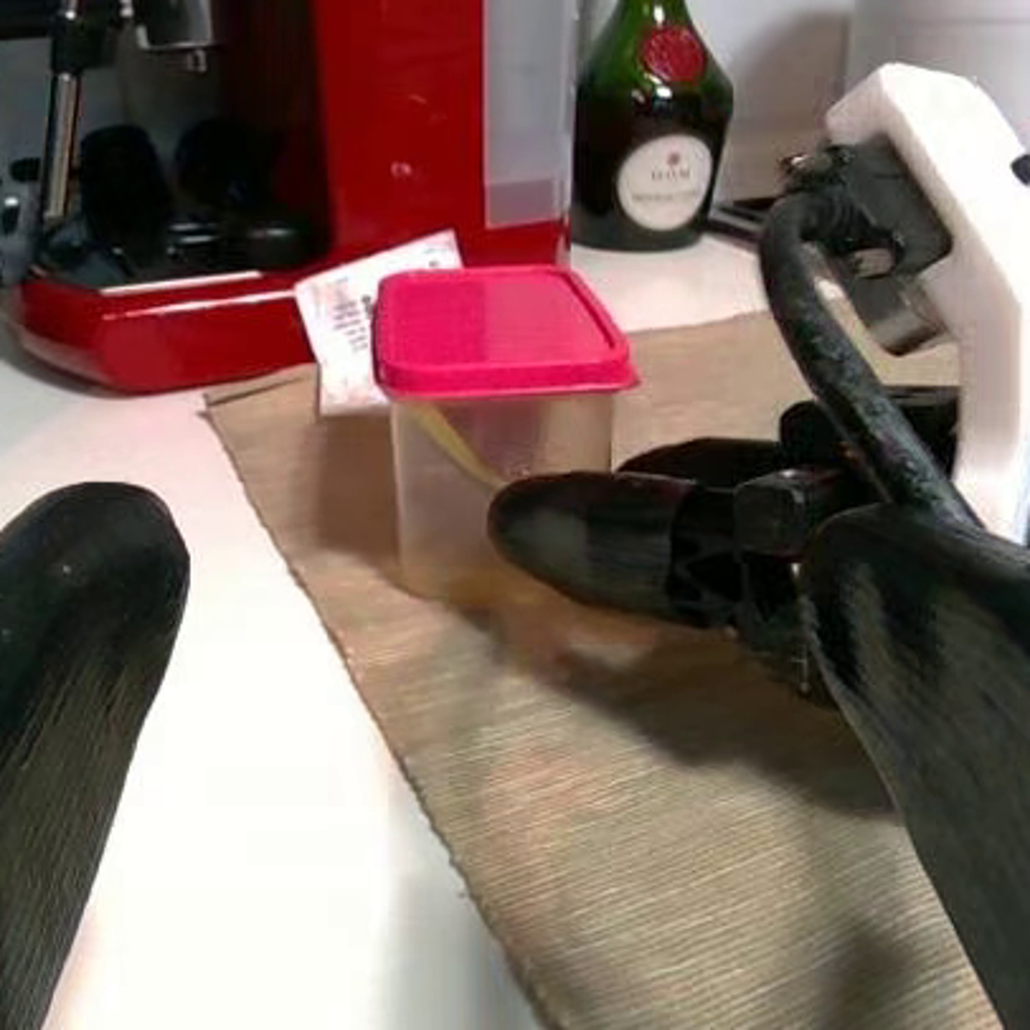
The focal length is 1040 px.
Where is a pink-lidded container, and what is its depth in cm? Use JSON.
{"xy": [501, 364], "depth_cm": 24.9}
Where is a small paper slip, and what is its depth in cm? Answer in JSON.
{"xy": [333, 300], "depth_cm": 42.6}
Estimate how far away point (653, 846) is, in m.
0.18
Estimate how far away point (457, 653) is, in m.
0.25
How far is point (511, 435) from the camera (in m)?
0.25
